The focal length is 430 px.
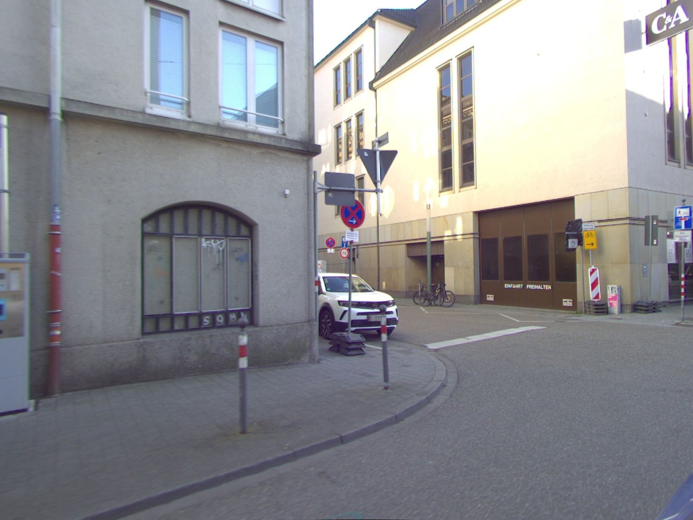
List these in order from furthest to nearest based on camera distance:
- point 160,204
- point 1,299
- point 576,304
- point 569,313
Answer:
point 576,304 > point 569,313 > point 160,204 > point 1,299

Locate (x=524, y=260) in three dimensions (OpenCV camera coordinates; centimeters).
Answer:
(732, 2, 1743)

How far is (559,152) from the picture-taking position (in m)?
15.7

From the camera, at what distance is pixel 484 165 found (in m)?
18.7

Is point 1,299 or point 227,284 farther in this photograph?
point 227,284

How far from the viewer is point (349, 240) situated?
93.6 feet

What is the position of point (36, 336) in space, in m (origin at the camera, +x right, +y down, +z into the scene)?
(-3.74, 0.88, 5.36)

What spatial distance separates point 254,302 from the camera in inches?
278

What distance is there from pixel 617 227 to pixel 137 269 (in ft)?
47.1

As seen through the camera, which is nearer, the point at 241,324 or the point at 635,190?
the point at 241,324

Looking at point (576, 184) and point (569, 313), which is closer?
point (569, 313)

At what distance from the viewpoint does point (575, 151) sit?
15159mm

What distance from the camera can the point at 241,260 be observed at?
707 cm

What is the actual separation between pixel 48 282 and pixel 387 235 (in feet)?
67.1

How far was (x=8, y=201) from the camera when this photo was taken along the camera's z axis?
5.26 meters

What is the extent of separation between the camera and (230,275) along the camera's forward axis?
22.9ft

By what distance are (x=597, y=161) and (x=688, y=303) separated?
568cm

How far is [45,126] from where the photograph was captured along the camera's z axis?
216 inches

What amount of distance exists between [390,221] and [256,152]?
59.4 ft

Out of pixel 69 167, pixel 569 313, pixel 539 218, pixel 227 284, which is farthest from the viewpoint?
pixel 539 218

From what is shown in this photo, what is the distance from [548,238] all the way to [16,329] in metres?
16.7

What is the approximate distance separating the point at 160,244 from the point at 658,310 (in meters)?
14.6

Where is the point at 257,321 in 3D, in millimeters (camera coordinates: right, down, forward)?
(-1449, 957, 7065)
